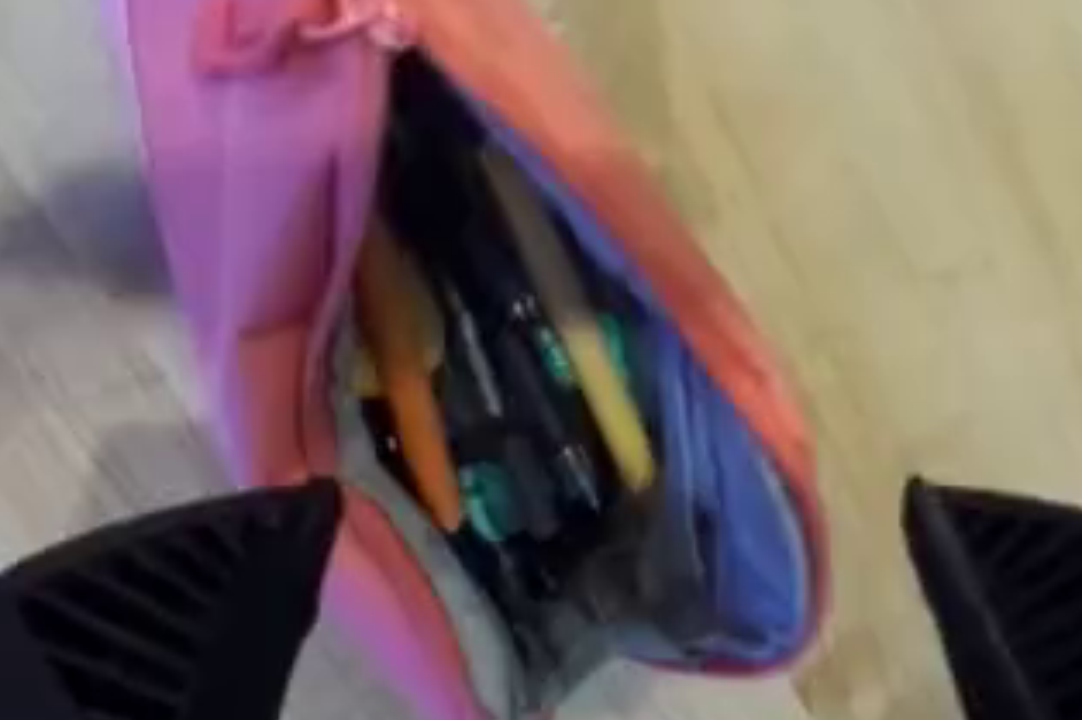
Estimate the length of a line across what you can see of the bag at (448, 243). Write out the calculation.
True size ≈ 9.3 cm
Edges: (212, 401), (614, 134)
Size in pixels = √((614 − 212)² + (401 − 134)²) = 483 px
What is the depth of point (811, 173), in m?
0.346
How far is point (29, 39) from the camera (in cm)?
27.9
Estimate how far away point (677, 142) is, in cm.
33.2
